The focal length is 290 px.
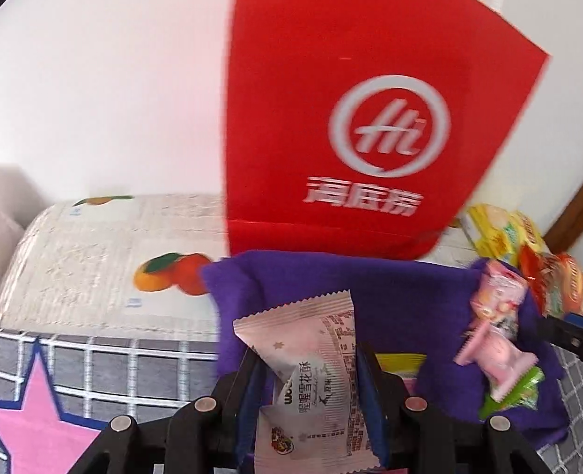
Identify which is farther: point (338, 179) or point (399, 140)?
point (338, 179)

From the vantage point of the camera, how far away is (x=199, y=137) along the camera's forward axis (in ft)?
0.96

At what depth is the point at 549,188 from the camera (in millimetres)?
390

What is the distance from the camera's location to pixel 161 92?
9.73 inches

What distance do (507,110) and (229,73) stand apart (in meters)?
0.20

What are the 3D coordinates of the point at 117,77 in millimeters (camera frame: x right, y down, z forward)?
(-177, -170, 222)

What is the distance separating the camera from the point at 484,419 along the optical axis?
0.18 metres

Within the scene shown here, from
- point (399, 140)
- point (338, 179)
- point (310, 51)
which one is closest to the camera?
point (310, 51)

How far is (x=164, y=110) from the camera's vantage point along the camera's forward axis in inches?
10.33

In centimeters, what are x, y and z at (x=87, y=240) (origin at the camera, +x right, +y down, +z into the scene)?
(-22.9, -0.4, 26.5)

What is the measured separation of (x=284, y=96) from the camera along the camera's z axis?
0.16 m

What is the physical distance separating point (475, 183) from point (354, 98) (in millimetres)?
144

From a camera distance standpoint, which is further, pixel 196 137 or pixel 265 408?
pixel 196 137

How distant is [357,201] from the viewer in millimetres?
233

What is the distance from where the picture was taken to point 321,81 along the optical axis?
0.16 metres

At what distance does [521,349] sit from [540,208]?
1.216 feet

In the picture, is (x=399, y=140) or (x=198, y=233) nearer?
(x=399, y=140)

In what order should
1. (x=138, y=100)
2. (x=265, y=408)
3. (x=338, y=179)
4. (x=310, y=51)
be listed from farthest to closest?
(x=138, y=100) > (x=338, y=179) > (x=310, y=51) > (x=265, y=408)

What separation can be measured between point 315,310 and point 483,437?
0.261 ft

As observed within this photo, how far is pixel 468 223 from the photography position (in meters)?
0.36

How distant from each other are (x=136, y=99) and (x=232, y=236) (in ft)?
0.60

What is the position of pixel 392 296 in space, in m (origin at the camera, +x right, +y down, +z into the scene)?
(0.095, 0.055, 0.255)

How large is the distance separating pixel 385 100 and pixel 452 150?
0.07m
